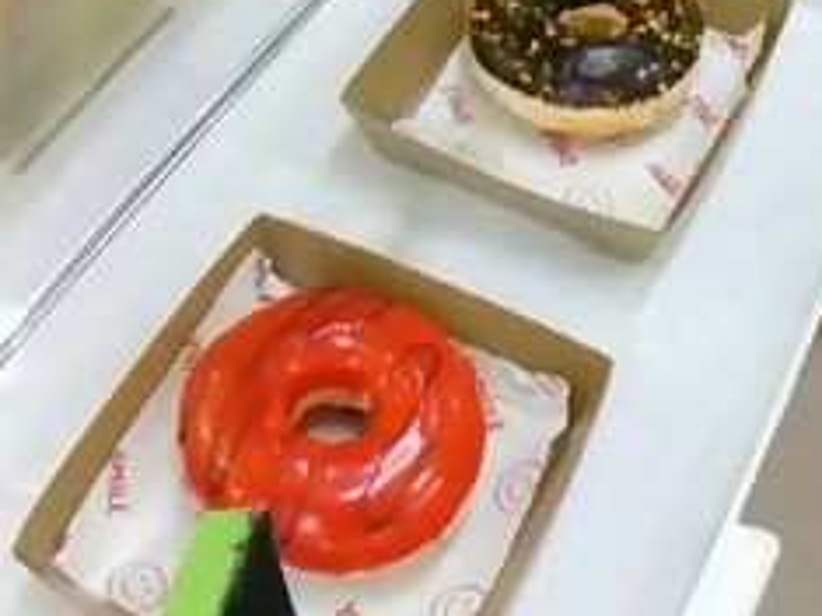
A graduated filter darkens the photo progressively toward its top edge. Which of the chocolate donut at column 582, row 33 or the red-glazed donut at column 358, row 505 gets darkened more? Answer in JSON. Answer: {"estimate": "the chocolate donut"}
Which half of the photo should I crop off to keep the chocolate donut at column 582, row 33, left or right? Answer in JSON. Answer: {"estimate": "left"}
Once the picture is given a quarter turn to the left, is the red-glazed donut at column 358, row 505 positioned higher or lower than the chocolate donut at column 582, row 33? Answer in JSON. Answer: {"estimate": "lower"}
